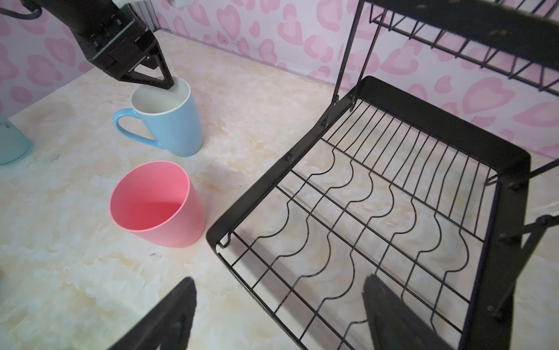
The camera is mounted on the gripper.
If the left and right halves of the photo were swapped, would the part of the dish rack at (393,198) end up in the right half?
no
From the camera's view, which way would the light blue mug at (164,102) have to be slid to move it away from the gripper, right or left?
left
